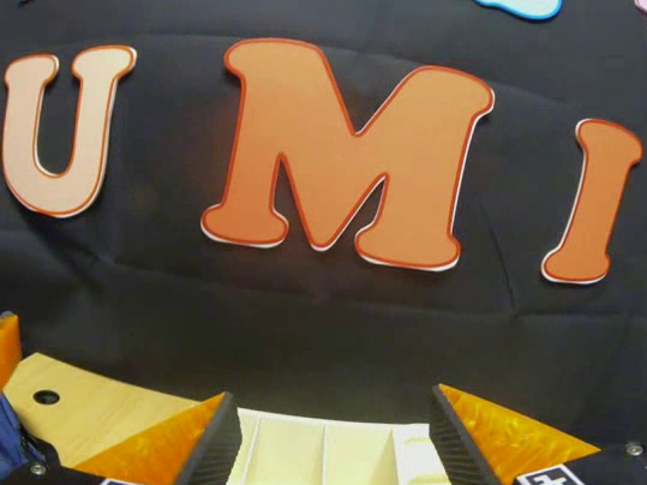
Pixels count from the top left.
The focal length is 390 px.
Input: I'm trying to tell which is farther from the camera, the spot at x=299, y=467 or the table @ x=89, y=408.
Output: the table @ x=89, y=408
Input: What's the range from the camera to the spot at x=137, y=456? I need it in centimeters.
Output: 8.7 centimeters
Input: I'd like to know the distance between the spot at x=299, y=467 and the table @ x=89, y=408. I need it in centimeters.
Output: 41.0 centimeters
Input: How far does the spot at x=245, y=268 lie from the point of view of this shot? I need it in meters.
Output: 0.516 meters
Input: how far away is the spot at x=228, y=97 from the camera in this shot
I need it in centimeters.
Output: 44.9 centimeters
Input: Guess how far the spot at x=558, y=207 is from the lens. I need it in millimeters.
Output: 480 millimeters
